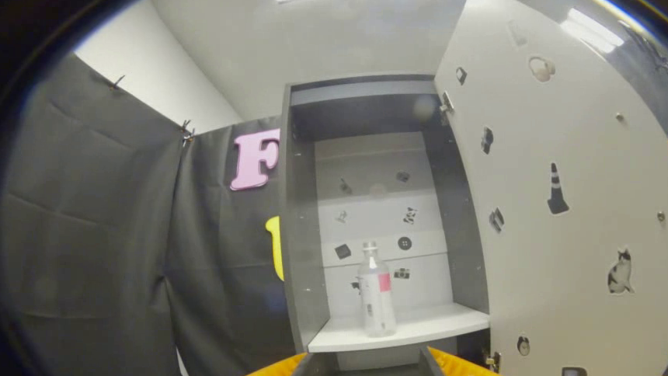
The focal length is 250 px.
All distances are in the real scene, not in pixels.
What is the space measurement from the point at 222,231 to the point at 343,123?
0.687m

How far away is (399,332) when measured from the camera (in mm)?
390

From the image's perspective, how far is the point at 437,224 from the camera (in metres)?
0.678

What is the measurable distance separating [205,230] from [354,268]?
2.290 feet

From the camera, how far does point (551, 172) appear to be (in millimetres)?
194

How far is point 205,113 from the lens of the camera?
7.049 feet

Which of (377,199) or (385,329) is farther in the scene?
(377,199)

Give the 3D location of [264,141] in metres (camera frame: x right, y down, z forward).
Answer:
(-0.342, -0.268, 1.169)

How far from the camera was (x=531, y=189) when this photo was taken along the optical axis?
0.234 metres

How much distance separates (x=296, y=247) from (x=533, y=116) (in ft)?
1.479

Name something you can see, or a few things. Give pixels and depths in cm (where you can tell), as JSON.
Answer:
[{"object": "cabinet", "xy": [297, 256], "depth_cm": 44.8}, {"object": "grey door", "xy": [564, 217], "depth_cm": 17.4}, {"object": "clear bottle", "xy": [375, 295]}]

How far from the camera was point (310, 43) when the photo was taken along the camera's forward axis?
78.57 inches

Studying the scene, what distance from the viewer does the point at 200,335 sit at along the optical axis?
2.486 ft

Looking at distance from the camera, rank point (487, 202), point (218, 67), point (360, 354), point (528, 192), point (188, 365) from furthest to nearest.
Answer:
point (218, 67) → point (188, 365) → point (360, 354) → point (487, 202) → point (528, 192)

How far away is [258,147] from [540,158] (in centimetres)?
112.8

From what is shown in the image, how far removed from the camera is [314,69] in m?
2.319

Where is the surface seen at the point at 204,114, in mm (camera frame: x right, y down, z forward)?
(-1287, -868, 2134)

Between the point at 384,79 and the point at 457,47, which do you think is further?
the point at 384,79
